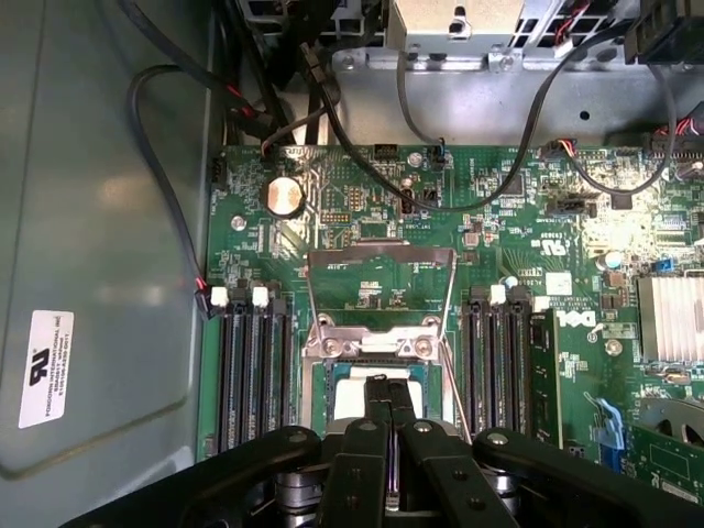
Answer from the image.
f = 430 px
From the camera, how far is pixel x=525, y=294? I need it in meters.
0.207 meters
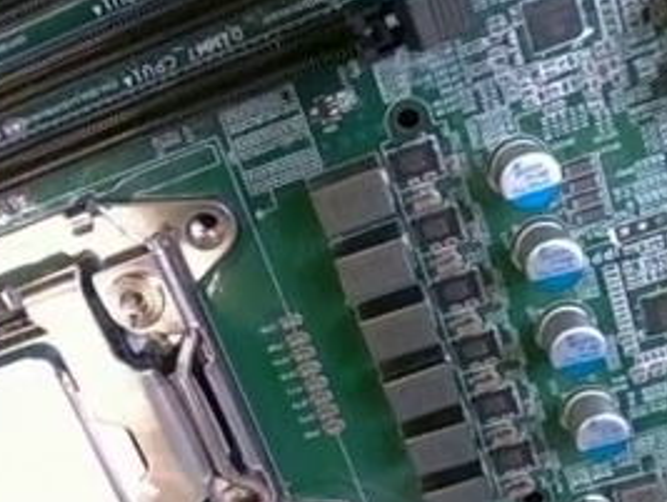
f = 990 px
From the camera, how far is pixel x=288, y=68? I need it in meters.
0.133 meters
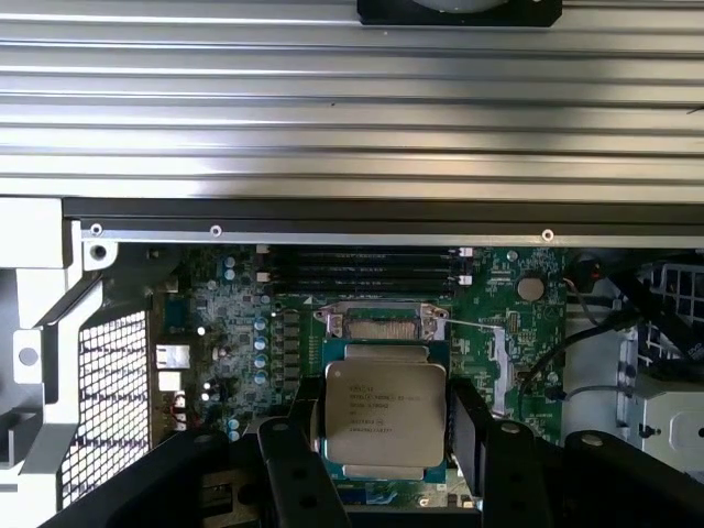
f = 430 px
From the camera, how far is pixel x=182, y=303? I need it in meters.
0.331 meters
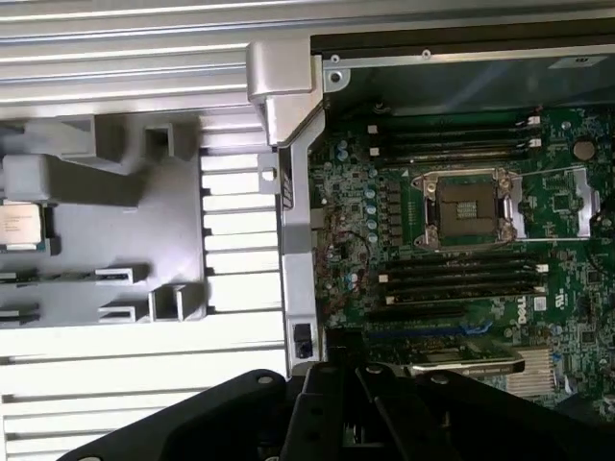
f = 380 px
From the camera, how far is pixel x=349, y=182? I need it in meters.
0.359 meters
